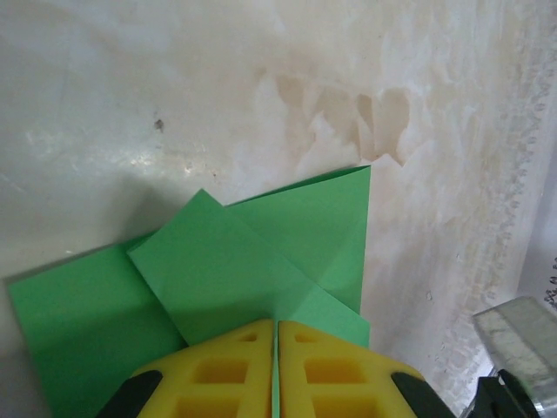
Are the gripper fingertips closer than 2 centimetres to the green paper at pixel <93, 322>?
nope
